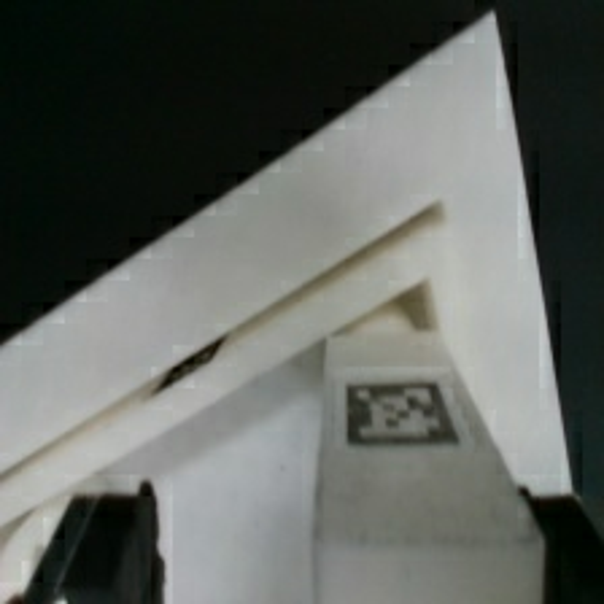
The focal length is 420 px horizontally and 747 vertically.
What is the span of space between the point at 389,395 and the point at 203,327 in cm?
5.5

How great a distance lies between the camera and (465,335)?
0.381ft

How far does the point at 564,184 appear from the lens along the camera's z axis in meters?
0.135

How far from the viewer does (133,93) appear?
0.464 feet

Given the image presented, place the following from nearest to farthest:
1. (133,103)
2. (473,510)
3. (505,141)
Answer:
(473,510)
(505,141)
(133,103)

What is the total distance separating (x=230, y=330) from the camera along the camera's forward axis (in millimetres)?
121

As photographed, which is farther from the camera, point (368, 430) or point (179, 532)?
point (179, 532)

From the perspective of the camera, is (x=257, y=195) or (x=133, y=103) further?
(x=133, y=103)

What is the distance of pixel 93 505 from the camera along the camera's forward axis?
79mm

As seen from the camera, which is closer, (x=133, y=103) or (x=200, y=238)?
(x=200, y=238)

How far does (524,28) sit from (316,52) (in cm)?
6.4

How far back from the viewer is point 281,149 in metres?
0.140

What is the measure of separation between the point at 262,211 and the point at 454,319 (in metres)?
0.055

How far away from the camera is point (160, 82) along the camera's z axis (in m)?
0.140

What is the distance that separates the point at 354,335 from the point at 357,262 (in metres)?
0.014

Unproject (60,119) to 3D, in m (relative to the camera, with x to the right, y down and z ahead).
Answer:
(-0.083, -0.034, 0.144)

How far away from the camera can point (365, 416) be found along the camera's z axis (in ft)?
0.288

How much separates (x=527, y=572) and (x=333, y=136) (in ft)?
0.243

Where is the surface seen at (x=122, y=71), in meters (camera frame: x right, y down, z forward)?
(-0.060, -0.042, 0.141)

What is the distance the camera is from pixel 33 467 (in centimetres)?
12.9

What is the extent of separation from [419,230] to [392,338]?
0.062 feet

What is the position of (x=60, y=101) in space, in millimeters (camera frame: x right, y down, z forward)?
(-82, -37, 143)

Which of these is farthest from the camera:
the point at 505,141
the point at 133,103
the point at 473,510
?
the point at 133,103
